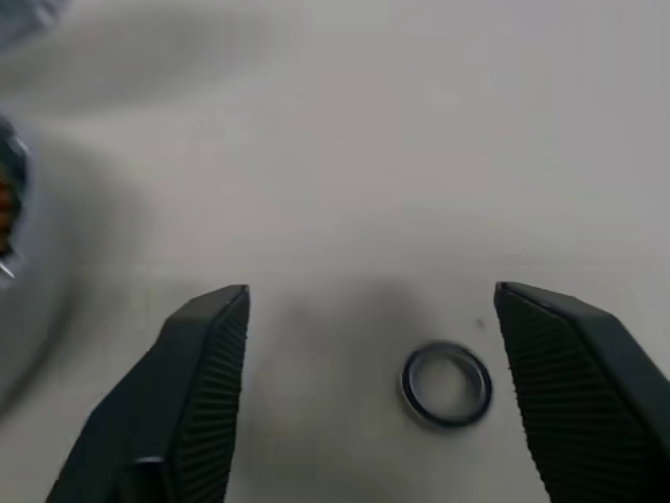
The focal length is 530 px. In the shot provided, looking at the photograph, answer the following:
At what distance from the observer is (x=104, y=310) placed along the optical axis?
4.43 inches

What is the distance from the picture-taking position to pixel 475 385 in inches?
4.38

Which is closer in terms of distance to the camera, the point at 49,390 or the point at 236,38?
the point at 49,390

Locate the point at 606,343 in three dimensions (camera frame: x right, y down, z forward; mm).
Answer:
(36, 12, 73)

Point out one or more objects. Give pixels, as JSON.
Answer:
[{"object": "small dark washer ring", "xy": [447, 386]}]

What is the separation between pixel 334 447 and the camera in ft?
0.329

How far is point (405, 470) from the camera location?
0.327ft

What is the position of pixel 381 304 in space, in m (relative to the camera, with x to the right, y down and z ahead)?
(0.010, 0.012, 0.119)

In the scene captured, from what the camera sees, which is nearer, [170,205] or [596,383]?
[596,383]

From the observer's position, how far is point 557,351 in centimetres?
7.9

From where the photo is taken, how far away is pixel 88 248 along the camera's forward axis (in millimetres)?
121

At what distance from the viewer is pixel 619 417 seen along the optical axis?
0.212 feet

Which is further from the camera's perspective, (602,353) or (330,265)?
(330,265)

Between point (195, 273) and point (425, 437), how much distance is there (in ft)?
0.198

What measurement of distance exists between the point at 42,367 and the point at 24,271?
2.0cm

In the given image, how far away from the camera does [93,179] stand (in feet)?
0.437

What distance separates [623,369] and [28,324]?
0.338 feet
